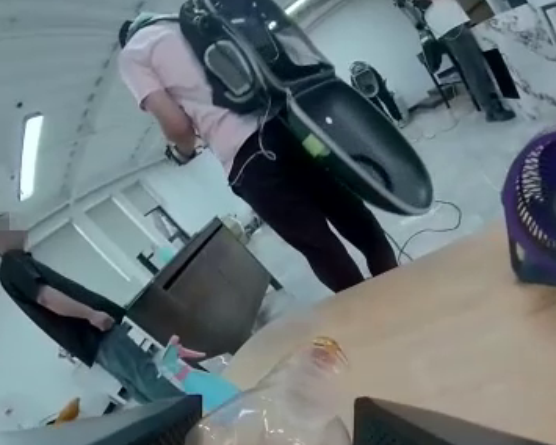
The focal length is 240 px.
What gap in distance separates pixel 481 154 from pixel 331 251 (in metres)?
1.572

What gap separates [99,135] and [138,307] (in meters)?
3.148

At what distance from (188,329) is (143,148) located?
15.109ft

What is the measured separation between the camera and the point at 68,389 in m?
1.986

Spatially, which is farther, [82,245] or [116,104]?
[82,245]

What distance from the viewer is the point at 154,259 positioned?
1.520 meters

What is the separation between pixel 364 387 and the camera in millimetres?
265

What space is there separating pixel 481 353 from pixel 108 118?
410.5cm

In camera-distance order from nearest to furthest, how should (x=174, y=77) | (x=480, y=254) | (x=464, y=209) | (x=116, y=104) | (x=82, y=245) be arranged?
(x=480, y=254) → (x=174, y=77) → (x=464, y=209) → (x=116, y=104) → (x=82, y=245)

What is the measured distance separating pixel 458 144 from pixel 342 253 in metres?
1.885

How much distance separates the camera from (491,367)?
175mm

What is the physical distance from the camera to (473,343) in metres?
0.212

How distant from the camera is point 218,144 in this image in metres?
0.698

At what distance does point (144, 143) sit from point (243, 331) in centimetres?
463.2

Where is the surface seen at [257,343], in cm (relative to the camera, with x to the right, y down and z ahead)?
(-5.3, 30.3, 54.1)

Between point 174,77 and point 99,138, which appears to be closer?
point 174,77

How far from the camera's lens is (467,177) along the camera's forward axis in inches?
52.26

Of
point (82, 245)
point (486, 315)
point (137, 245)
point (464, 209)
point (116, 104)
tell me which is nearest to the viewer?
point (486, 315)

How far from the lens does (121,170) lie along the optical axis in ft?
14.374

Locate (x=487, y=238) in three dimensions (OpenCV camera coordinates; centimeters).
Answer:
(35.2, 0.7, 32.6)

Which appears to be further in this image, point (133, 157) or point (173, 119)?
point (133, 157)

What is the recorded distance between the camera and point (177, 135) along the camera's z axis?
0.697m

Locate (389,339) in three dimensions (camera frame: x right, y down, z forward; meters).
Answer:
(0.171, 0.169, 0.308)
